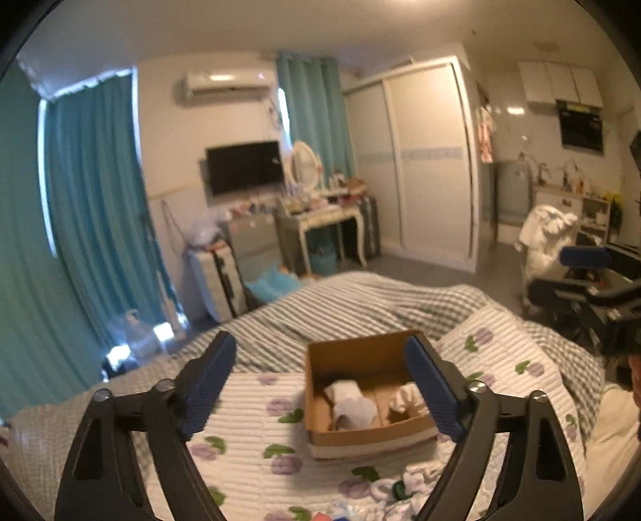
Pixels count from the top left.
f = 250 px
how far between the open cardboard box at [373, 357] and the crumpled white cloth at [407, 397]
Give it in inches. Around 4.3 in.
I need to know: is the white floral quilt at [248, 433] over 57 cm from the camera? no
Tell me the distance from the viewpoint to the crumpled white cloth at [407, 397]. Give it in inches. I'd say 14.2 in.
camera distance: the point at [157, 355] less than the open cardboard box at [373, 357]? no
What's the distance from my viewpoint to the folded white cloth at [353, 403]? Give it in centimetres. The folded white cloth at [353, 403] sits about 35.9 cm away.
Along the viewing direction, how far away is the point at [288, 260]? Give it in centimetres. It's about 229.3 cm away.
